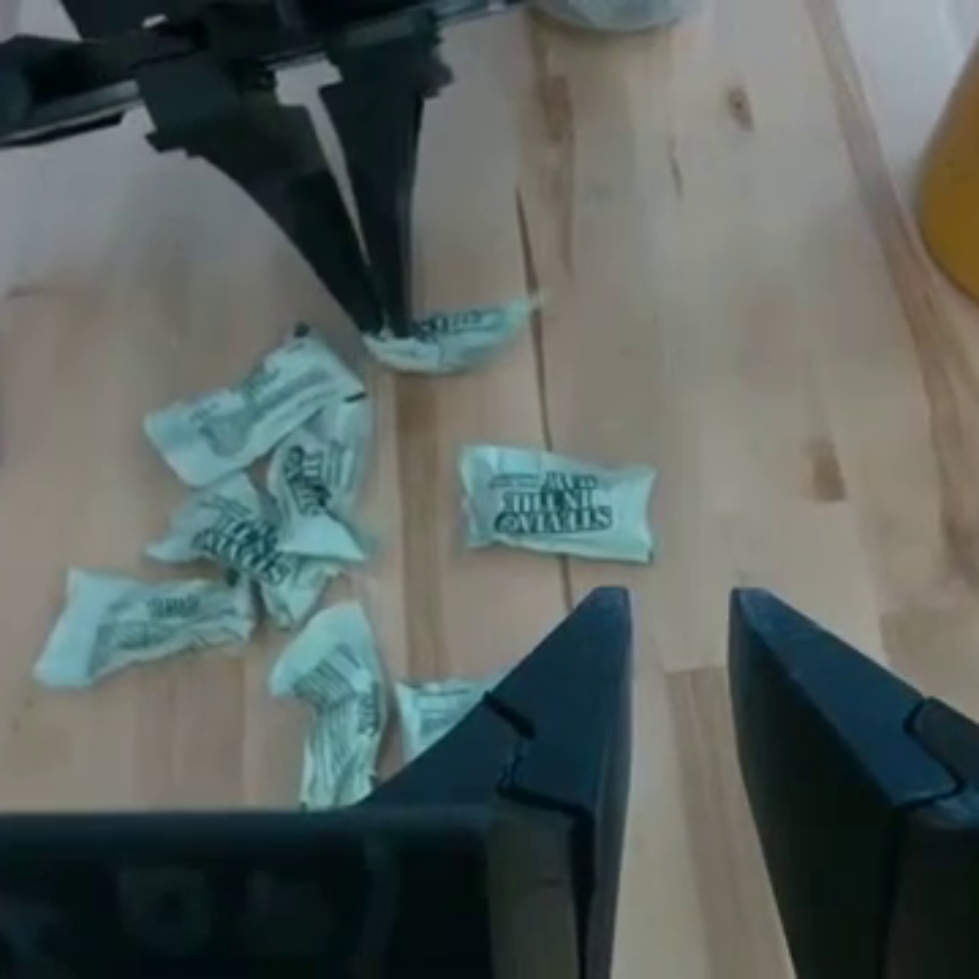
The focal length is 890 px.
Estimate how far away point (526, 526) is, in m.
0.25
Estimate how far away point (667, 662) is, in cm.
24.3
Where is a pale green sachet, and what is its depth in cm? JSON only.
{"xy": [550, 504], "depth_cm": 25.0}
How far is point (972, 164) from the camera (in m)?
0.26
